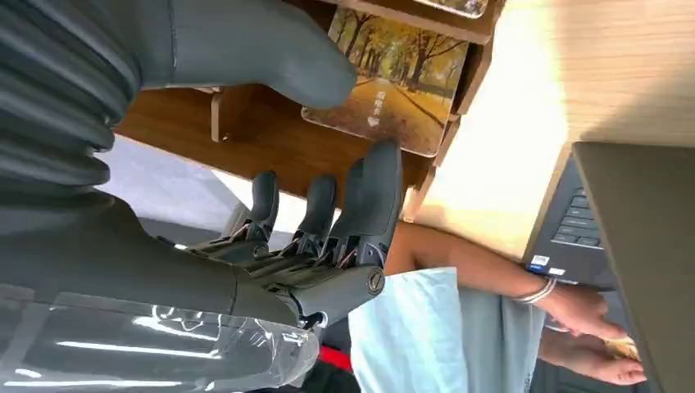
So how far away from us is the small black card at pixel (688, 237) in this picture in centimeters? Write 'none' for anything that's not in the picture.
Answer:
none
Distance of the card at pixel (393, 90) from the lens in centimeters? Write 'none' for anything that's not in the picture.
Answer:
13.8
